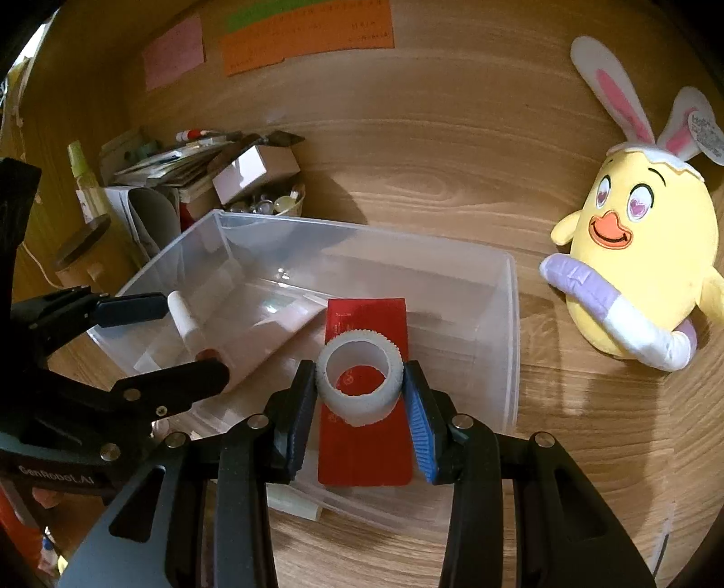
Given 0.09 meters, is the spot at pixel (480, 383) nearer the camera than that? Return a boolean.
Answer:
false
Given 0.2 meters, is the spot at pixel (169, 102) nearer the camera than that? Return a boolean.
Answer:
false
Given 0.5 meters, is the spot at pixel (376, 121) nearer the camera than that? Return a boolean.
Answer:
true
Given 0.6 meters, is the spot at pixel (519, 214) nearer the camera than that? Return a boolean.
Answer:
true
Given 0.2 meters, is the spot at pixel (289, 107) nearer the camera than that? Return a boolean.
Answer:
false
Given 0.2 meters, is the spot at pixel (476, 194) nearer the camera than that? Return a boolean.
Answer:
false
